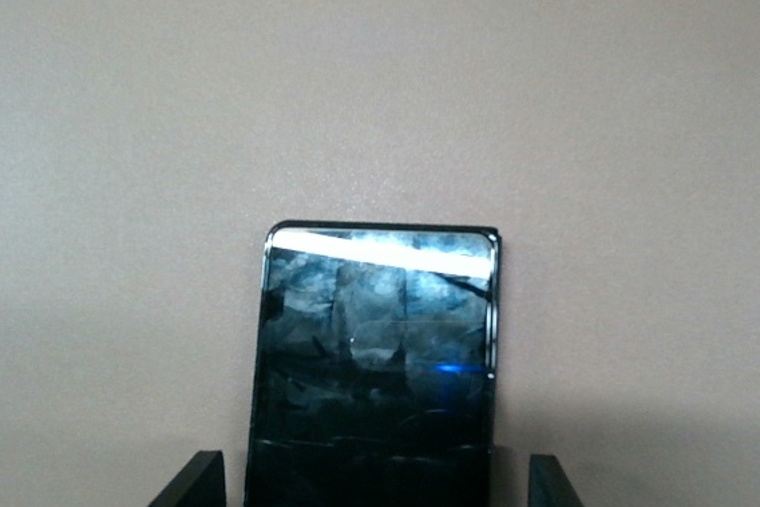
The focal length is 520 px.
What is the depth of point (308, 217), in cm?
17.1
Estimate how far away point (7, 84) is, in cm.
18.5
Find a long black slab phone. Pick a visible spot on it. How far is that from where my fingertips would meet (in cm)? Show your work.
Where the fingertips would meet: at (381, 467), depth ≈ 16.4 cm
Long black slab phone: at (372, 397), depth ≈ 15.5 cm
Forward = object depth − fingertip depth = 15.5 − 16.4 = -0.9 cm
Right of the fingertips ≈ -0.2 cm
Down from the fingertips ≈ -2.4 cm
Straight-line distance = √(forward² + right² + down²) = √((-0.9)² + (-0.2)² + (-2.4)²) = 2.6 cm
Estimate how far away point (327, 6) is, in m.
0.178
